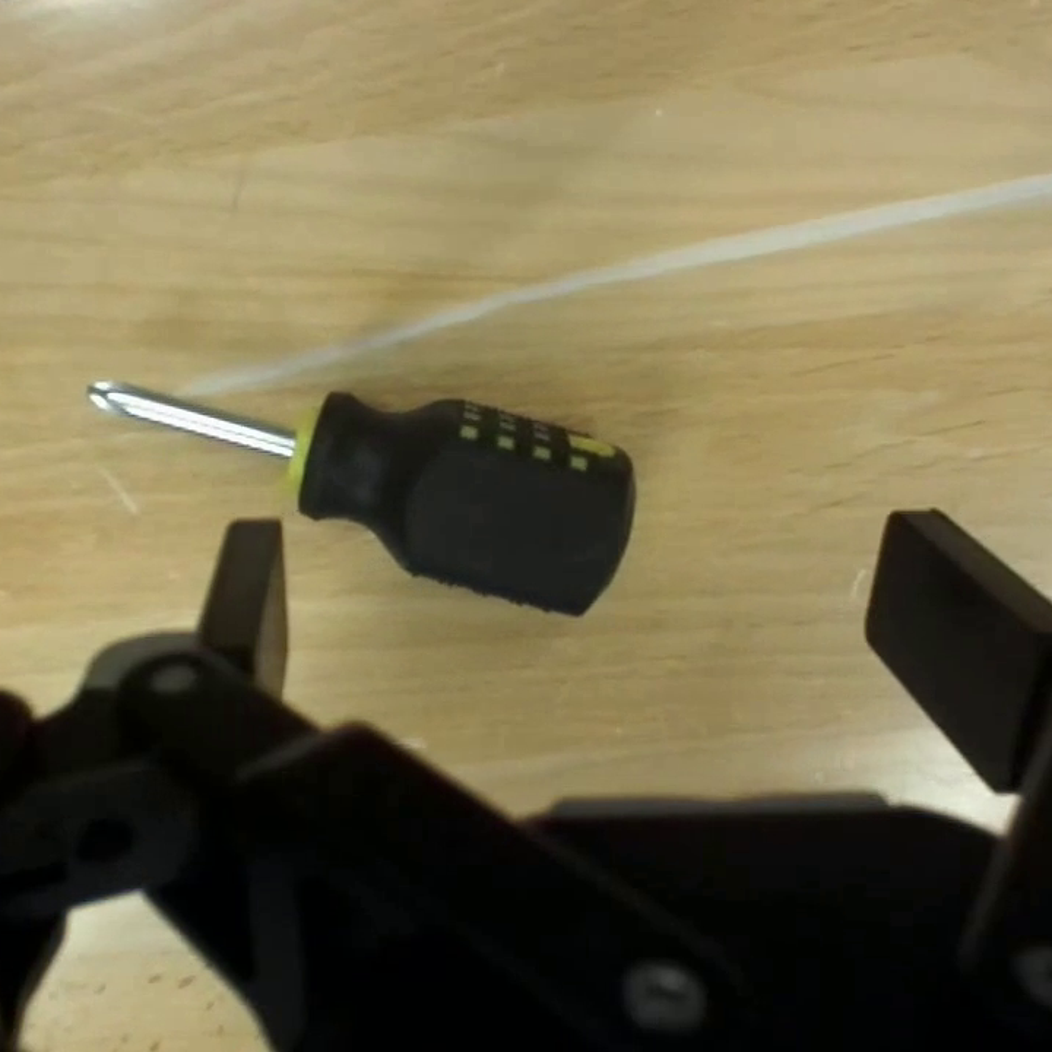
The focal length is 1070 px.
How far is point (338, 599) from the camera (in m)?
0.218
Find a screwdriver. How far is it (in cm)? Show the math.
Location: (490, 494)
Endpoints: (87, 390), (627, 539)
Apparent size = √((627 - 87)² + (539 - 390)²) = 560 px
Actual size ≈ 9.9 cm
Depth = focal length · actual size / apparent size = 1070 · 9.9 / 560 = 18.9 cm
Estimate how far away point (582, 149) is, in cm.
18.8
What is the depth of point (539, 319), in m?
0.198
